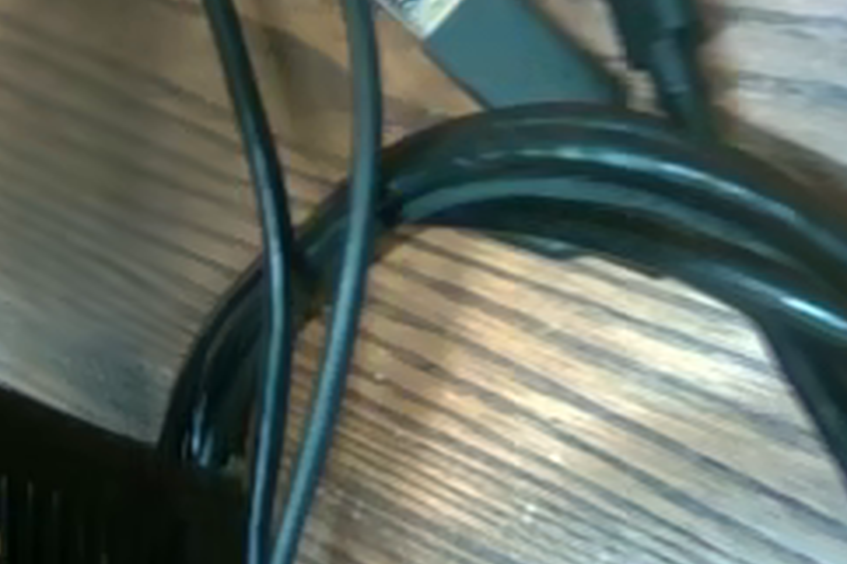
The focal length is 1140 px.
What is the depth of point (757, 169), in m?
0.135
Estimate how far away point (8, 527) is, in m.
0.146
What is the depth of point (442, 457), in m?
0.177
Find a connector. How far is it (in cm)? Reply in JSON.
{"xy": [495, 43], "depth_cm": 15.6}
